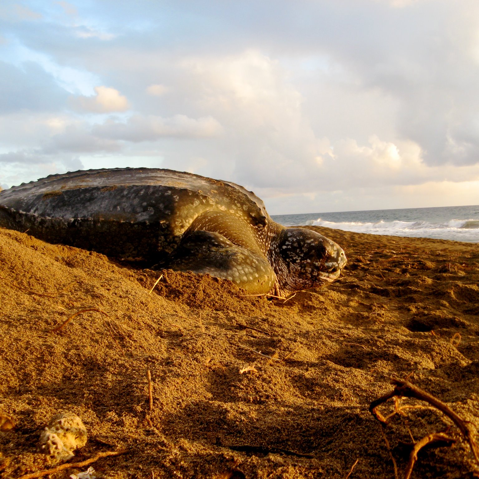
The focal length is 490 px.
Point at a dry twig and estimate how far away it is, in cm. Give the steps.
Location: (75, 316)
Endpoints: (51, 329), (100, 309)
Size in pixels = sqrt((100 - 51)^2 + (329 - 309)^2) = 53 px
True size: about 12.0 cm
Distance = focal length * true size / size in pixels = 490 * 12.0 / 53 = 110.9 cm
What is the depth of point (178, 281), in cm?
167.3
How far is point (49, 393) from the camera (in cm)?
95.3
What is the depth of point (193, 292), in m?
1.617
